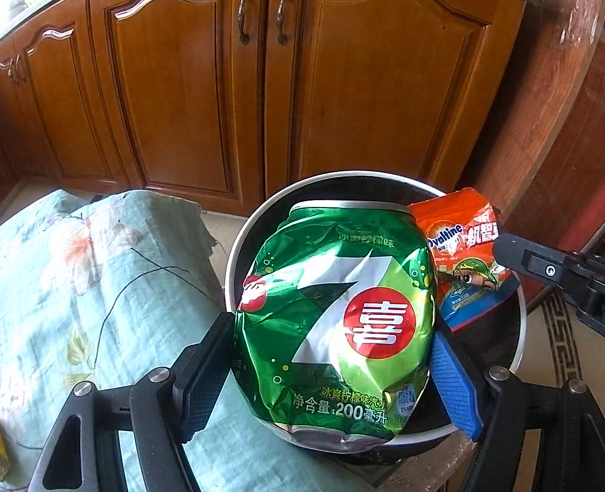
How do the spot at pixel 294,30 and the spot at pixel 369,288 compare, which is closer to the camera? The spot at pixel 369,288
What's the camera depth reading for the spot at pixel 319,37? About 0.398 m
distance from camera to the spot at pixel 275,128? About 0.541 m
What's the range from the camera to the spot at pixel 377,112? About 0.480 m
Say which is nearer to the lens: the spot at pixel 333,211 or the spot at pixel 225,129. The spot at pixel 333,211
Distance from the spot at pixel 377,112 to the spot at pixel 333,211? About 0.448 m
